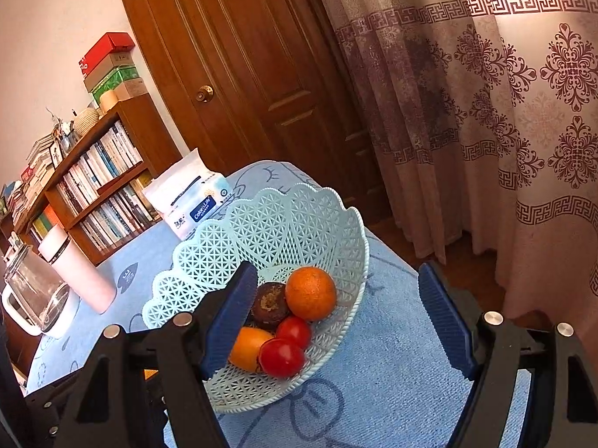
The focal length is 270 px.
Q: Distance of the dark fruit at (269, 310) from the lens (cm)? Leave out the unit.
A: 18.7
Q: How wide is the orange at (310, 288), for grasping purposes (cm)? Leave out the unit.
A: 3.5
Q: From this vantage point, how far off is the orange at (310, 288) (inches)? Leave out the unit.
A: 6.8
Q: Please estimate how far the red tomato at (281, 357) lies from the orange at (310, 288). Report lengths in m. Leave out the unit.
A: 0.051
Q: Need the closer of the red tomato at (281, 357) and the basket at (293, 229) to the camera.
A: red tomato
